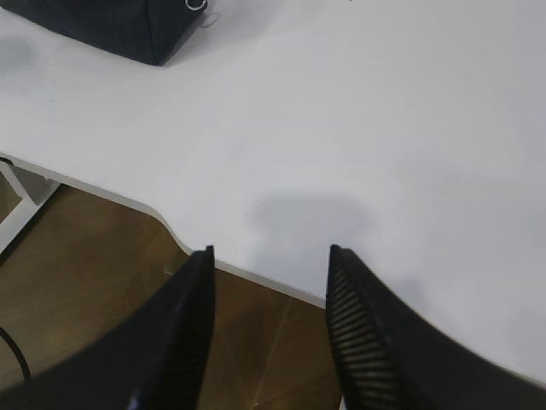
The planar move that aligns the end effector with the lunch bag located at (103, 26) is 16.6 centimetres left and 4.6 centimetres up.
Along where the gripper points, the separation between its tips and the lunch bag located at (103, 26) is 37.2 centimetres.
